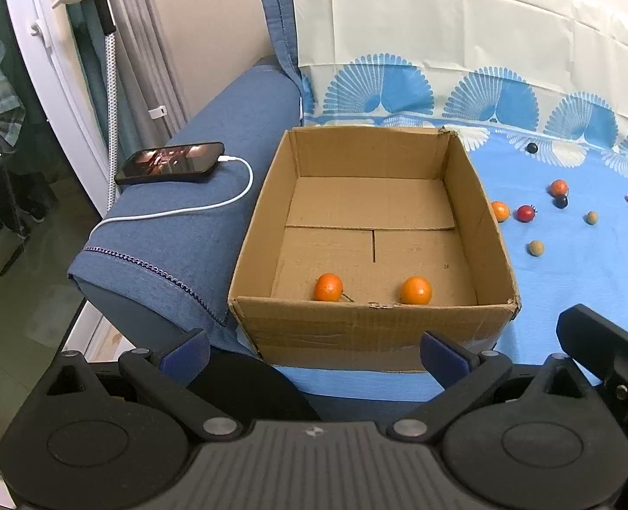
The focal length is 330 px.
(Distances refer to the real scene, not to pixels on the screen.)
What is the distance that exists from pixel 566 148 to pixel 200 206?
856mm

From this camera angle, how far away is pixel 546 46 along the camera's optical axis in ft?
1.694

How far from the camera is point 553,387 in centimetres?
7.3

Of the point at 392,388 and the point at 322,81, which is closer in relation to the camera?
the point at 392,388

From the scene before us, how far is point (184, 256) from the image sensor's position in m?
0.331

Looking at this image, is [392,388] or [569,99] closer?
[392,388]

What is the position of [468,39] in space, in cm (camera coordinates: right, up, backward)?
(36.0, 50.7, -57.1)

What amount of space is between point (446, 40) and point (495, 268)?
0.592m

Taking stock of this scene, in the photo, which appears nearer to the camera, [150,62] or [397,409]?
[397,409]

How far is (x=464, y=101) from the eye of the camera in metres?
0.665

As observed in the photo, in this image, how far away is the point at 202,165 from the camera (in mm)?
386

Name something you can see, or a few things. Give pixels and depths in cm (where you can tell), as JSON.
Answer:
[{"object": "cardboard box", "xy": [371, 324], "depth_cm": 29.3}, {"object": "phone", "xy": [170, 166], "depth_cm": 39.5}, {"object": "white charging cable", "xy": [206, 208]}]

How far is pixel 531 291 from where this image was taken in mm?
395

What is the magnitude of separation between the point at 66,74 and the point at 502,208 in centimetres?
122.1

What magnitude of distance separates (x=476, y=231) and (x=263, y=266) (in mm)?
277

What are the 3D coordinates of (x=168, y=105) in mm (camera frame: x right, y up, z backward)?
(-483, 492, -910)

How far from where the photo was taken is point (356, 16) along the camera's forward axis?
59.4cm

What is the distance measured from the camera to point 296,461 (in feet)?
0.162
